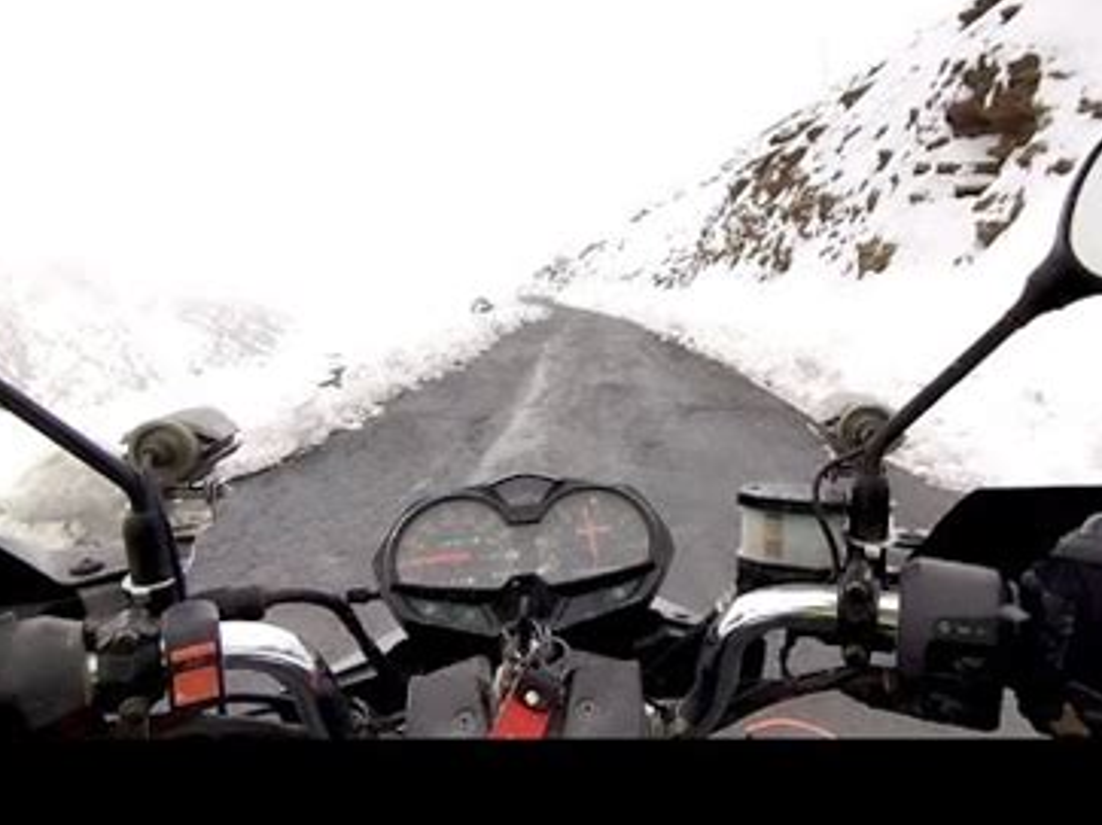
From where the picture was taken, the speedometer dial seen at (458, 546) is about 79.3 centimeters away.
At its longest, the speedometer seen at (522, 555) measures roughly 17.9 centimeters.
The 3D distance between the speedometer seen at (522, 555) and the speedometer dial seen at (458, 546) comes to 3.9 centimeters.
